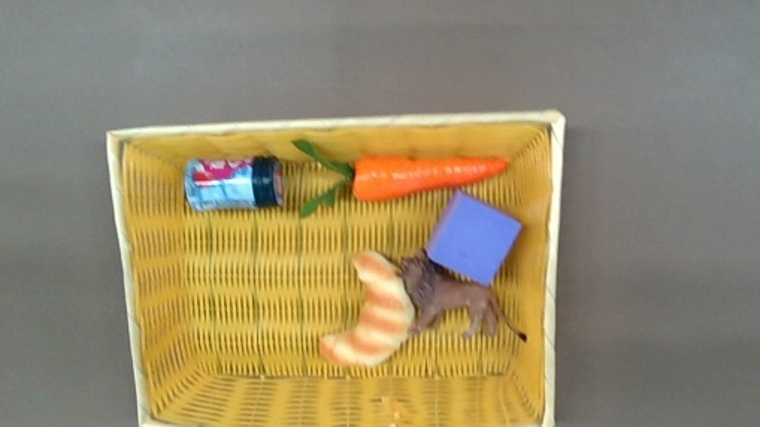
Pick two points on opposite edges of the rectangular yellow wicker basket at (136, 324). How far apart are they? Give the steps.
Physical size ≈ 37.9 cm
Edges: (126, 288), (556, 274)
Size in pixels = √((556 − 126)² + (288 − 274)²) = 430 px
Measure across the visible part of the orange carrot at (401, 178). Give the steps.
Physical size ≈ 13.1 cm
Edges: (353, 178), (491, 178)
Size in pixels = 491 − 353 = 138 px
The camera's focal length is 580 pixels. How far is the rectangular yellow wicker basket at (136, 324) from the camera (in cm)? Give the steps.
Distance from the camera = focal length × physical size ÷ size in pixels = 580 × 37.9 ÷ 430 = 51.1 cm
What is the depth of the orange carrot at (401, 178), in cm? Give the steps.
Distance from the camera = focal length × physical size ÷ size in pixels = 580 × 13.1 ÷ 138 = 55.1 cm
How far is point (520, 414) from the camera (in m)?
0.530
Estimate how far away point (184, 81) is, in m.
0.542
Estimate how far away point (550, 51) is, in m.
0.529
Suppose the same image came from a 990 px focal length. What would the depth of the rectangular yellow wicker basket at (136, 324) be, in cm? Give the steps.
Distance from the camera = focal length × physical size ÷ size in pixels = 990 × 37.9 ÷ 430 = 87.3 cm
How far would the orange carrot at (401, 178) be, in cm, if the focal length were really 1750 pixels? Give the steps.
Distance from the camera = focal length × physical size ÷ size in pixels = 1750 × 13.1 ÷ 138 = 166.1 cm
